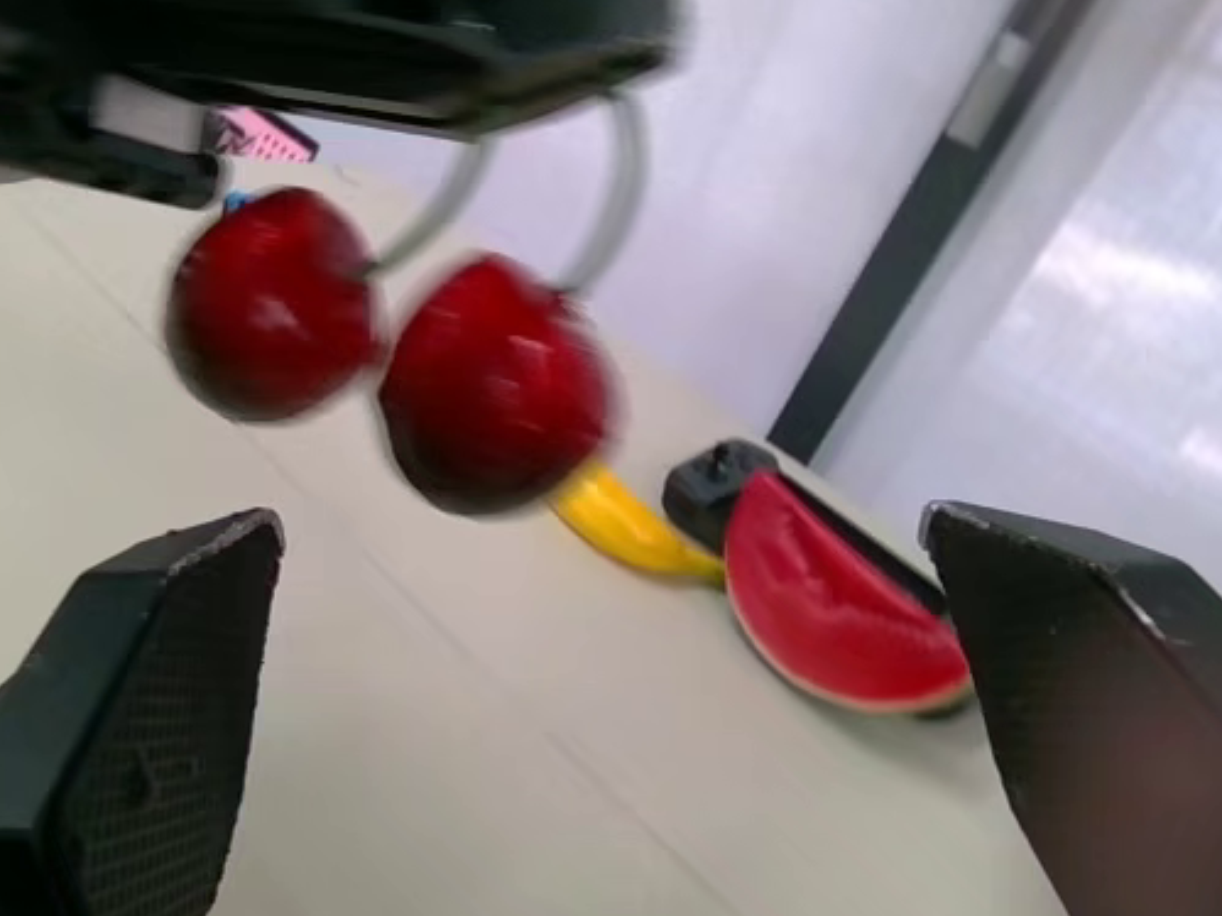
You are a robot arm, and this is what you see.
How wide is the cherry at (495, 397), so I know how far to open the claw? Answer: around 26mm
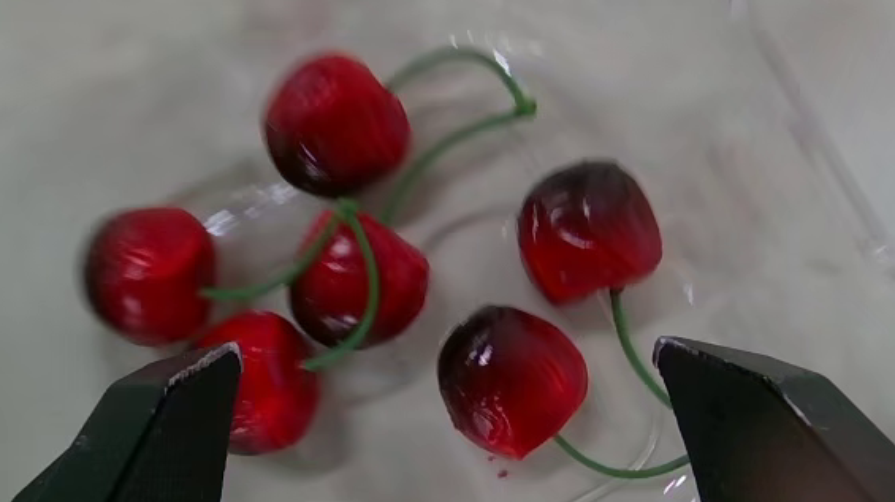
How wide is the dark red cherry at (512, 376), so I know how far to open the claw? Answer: around 31mm
